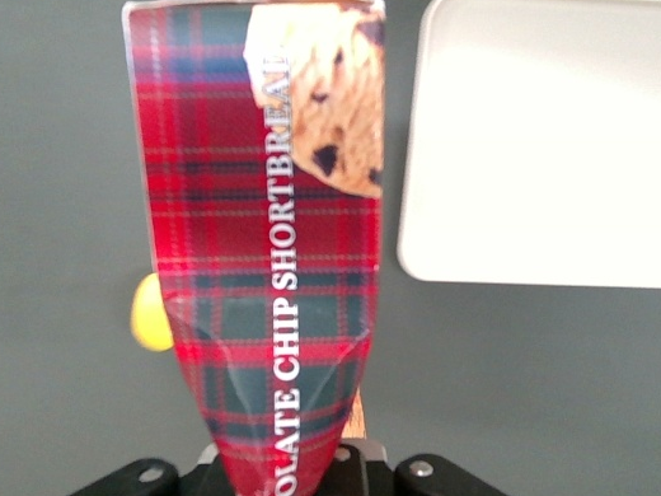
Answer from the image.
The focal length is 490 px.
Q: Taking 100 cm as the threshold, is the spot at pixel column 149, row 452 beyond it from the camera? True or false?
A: false
